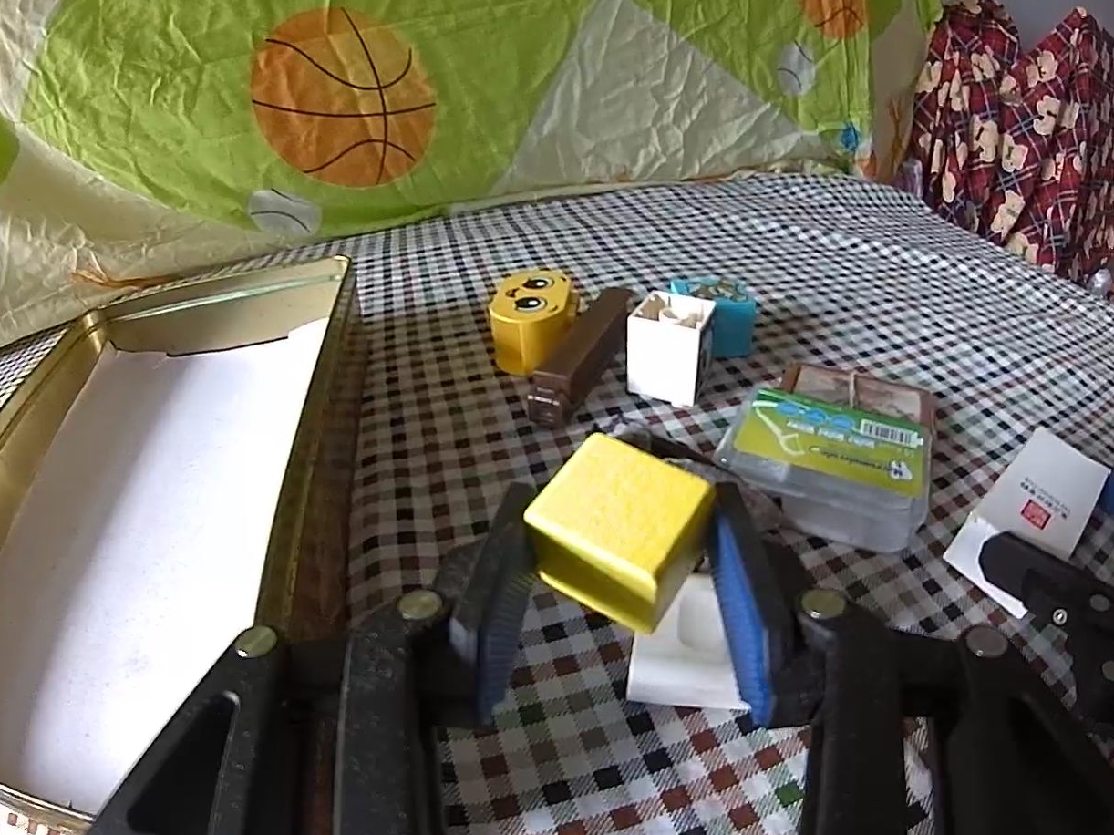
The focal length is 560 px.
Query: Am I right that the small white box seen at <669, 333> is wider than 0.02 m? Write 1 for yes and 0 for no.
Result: 1
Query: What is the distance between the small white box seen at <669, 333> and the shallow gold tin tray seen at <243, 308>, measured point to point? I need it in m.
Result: Roughly 0.244 m.
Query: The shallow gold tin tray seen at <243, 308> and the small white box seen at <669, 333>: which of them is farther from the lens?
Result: That would be the shallow gold tin tray.
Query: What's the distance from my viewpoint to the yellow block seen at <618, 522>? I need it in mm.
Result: That's 99 mm.
